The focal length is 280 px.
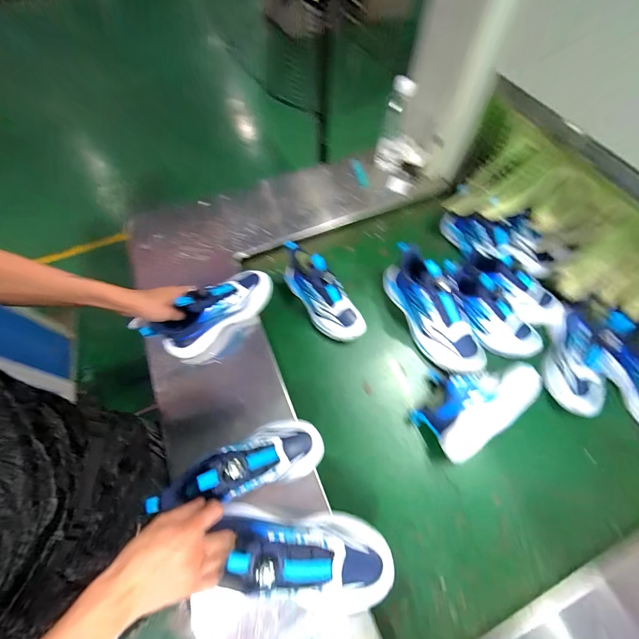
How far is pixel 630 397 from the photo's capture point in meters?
0.534

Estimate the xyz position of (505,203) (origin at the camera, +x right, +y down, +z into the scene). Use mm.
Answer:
(405, -253, 620)

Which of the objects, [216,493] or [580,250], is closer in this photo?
[216,493]

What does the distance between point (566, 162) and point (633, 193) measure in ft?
0.395

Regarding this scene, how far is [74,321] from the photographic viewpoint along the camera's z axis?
1340mm

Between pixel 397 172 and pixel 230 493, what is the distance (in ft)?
2.923

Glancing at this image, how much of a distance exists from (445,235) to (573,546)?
64.5cm

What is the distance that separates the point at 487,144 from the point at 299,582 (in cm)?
91.1

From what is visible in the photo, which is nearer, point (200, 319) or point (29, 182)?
point (200, 319)

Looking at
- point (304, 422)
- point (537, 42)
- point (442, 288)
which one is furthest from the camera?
point (537, 42)

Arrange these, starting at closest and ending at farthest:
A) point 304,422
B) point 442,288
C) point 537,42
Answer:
point 304,422 → point 442,288 → point 537,42

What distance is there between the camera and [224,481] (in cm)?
38.6

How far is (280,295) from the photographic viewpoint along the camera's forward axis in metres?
0.670

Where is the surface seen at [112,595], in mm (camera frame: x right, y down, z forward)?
(-201, 267, 276)

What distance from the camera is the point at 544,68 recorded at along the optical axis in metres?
0.685

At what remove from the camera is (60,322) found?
1312mm

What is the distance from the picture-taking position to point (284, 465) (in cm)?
43.7

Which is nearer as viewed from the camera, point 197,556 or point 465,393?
point 197,556

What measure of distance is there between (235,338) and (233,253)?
21.1 centimetres

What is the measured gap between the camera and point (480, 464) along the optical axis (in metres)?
0.526

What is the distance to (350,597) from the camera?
1.262 feet

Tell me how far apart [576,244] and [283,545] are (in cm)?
73.3

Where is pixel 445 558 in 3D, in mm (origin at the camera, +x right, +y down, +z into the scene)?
(201, 383, 455)
